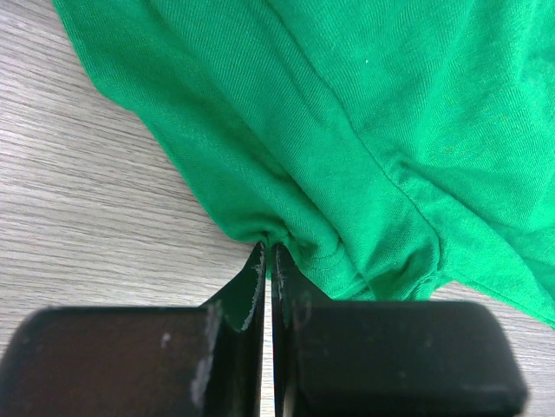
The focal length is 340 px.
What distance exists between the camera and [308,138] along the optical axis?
0.12 metres

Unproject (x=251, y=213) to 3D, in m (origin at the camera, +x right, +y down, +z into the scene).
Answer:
(-0.011, 0.001, 0.139)

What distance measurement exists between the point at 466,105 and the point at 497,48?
2.0cm

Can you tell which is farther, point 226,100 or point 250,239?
point 250,239

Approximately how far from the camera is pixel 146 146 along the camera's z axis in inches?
4.76

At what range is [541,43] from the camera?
12.0cm

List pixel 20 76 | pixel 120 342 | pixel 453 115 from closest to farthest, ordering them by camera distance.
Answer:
pixel 120 342, pixel 20 76, pixel 453 115

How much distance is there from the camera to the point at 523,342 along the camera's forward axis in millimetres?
248

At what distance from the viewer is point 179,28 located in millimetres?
104

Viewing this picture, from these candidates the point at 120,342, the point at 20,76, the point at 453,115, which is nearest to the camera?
the point at 120,342

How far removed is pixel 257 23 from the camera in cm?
10.4

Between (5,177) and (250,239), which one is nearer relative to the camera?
(5,177)

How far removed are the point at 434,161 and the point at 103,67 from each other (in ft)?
0.40

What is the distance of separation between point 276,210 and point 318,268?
0.106ft

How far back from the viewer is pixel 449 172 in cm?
14.0

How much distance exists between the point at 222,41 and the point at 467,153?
10.1cm

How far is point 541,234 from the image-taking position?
0.17 m

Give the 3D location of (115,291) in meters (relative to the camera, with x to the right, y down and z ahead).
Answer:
(-0.067, 0.033, 0.139)

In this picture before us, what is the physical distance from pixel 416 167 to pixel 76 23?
0.13m

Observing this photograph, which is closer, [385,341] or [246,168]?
[385,341]

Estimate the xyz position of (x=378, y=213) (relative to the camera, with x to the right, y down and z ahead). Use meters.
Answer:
(0.042, 0.001, 0.141)

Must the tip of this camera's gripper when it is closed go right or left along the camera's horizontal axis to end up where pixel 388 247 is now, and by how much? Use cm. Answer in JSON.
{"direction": "right", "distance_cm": 5.1}

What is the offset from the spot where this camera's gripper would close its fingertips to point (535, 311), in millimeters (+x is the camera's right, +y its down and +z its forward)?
(141, 36, 31)

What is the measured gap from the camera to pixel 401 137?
0.406 ft

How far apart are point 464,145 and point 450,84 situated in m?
0.03

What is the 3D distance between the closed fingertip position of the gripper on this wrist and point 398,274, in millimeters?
59

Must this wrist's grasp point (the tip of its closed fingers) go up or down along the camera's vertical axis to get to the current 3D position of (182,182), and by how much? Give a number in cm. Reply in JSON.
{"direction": "up", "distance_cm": 2.9}
